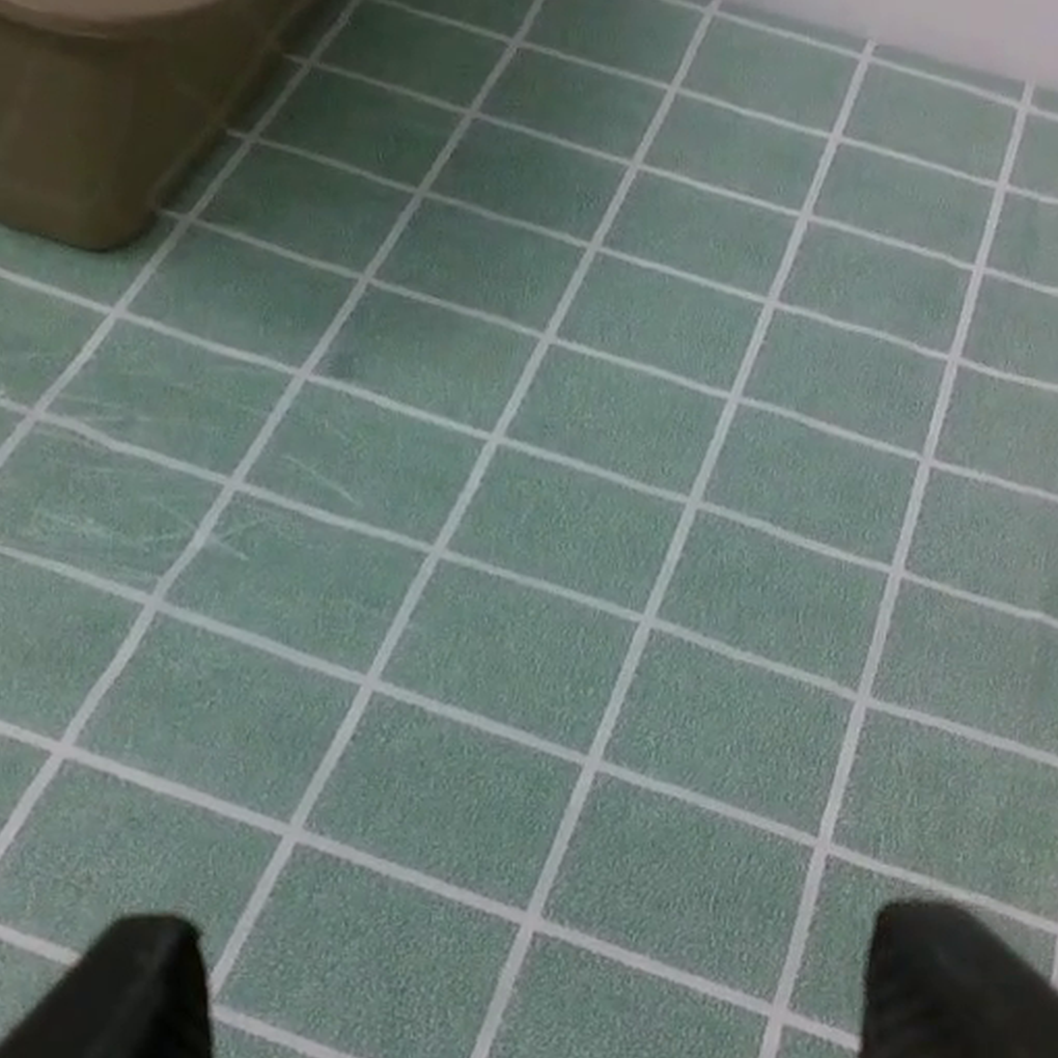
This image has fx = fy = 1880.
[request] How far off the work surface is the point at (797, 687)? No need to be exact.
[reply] 0 inches
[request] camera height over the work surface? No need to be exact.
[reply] 12 inches
